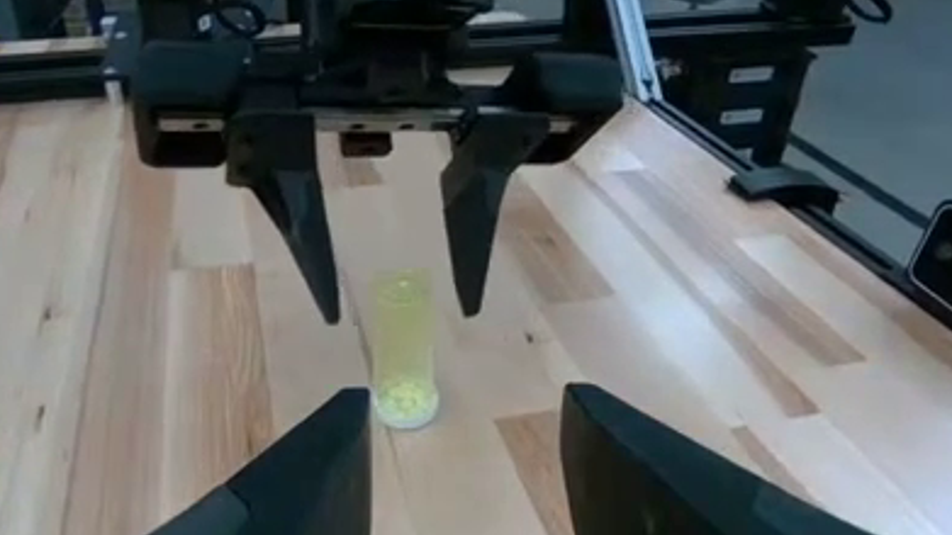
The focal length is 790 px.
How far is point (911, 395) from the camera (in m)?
0.332
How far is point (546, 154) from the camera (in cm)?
34.9
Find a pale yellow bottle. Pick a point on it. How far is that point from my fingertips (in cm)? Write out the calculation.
Where the fingertips would meet: pixel (475, 422), depth ≈ 11.0 cm
Pale yellow bottle: pixel (405, 300), depth ≈ 28.9 cm
Ahead = object depth − fingertip depth = 28.9 − 11.0 = 17.9 cm
Right of the fingertips ≈ -0.9 cm
Down from the fingertips ≈ -1.3 cm
Total distance = √(ahead² + right² + down²) = √(17.9² + (-0.9)² + (-1.3)²) = 18.0 cm
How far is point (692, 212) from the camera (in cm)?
47.3
